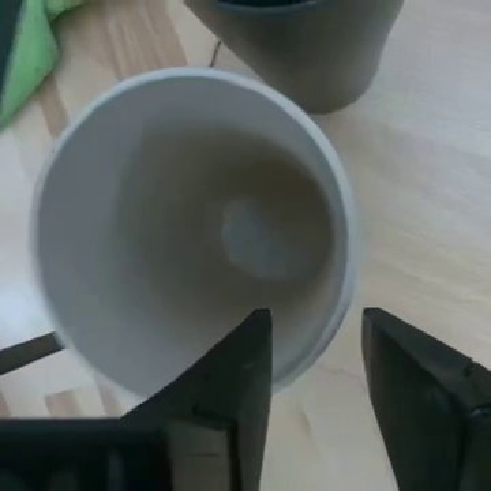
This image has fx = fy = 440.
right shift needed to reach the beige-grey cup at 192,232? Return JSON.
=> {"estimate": false}
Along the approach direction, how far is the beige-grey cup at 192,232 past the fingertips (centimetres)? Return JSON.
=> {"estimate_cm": 9.5}
